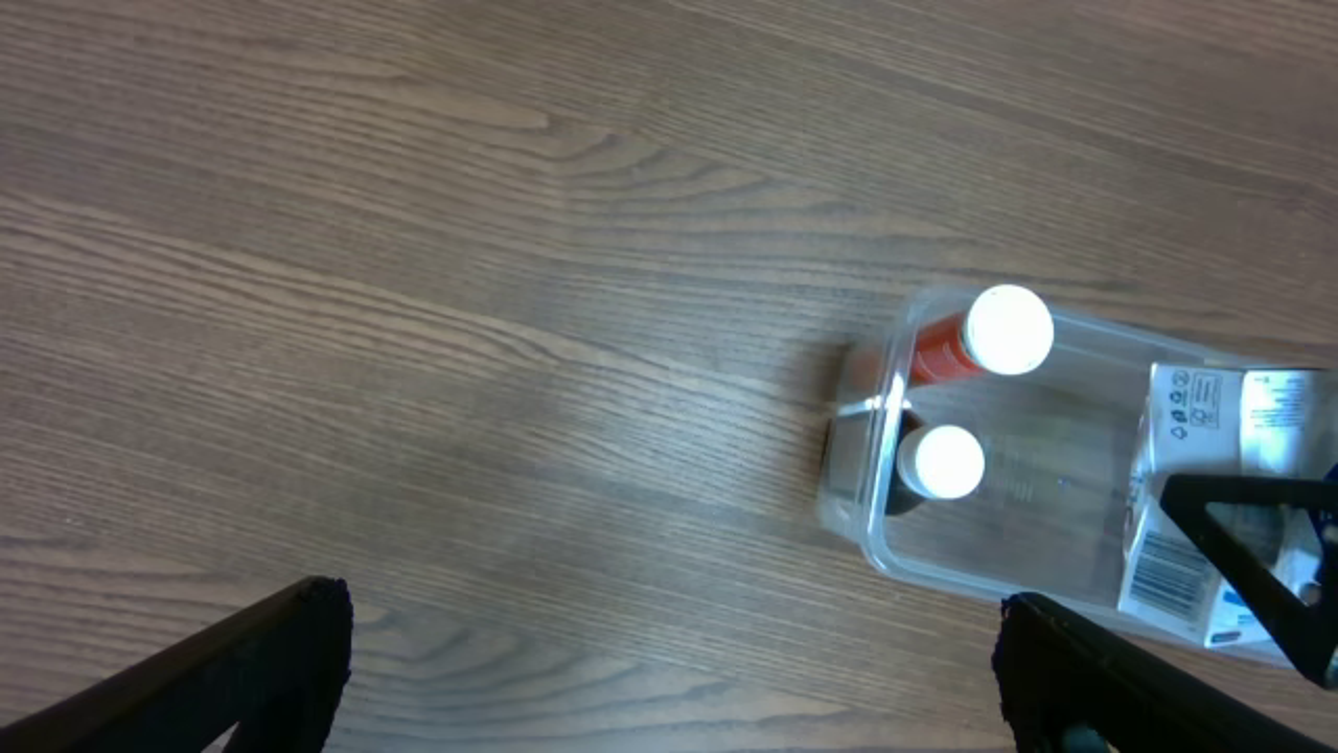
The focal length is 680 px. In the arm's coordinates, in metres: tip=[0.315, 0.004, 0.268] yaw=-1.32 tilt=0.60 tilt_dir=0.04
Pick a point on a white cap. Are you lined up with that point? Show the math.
White cap: pixel (1010, 325)
Going straight down, the gripper lands at: (597, 503)
Error right in the image ≈ 0.149 m
Error up in the image ≈ 0.074 m
Image right, in the arm's axes = (cos(yaw), sin(yaw)) = (cos(-1.32), sin(-1.32)) = (0.248, -0.969)
Image up, in the arm's axes = (-sin(yaw), cos(yaw)) = (0.969, 0.248)
Move = error right × image right + error up × image up = 0.149 × (0.248, -0.969) + 0.074 × (0.969, 0.248) = (0.109, -0.126) m
Target = tip + move = (0.315, 0.004) + (0.109, -0.126) = (0.424, -0.122) m
Distance to move = √(0.109² + (-0.126)²) = 0.167 m
Lined up (within 0.02 m)? 0.167 ≥ 0.02, so no
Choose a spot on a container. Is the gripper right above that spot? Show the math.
Container: pixel (1029, 534)
Going straight down, the gripper lands at: (597, 503)
Error right in the image ≈ 0.252 m
Error up in the image ≈ -0.019 m
Image right, in the arm's axes = (cos(yaw), sin(yaw)) = (cos(-1.32), sin(-1.32)) = (0.248, -0.969)
Image up, in the arm's axes = (-sin(yaw), cos(yaw)) = (0.969, 0.248)
Move = error right × image right + error up × image up = 0.252 × (0.248, -0.969) + (-0.019) × (0.969, 0.248) = (0.044, -0.249) m
Target = tip + move = (0.315, 0.004) + (0.044, -0.249) = (0.359, -0.245) m
Distance to move = √(0.044² + (-0.249)²) = 0.253 m
Lined up (within 0.02 m)? 0.253 ≥ 0.02, so no
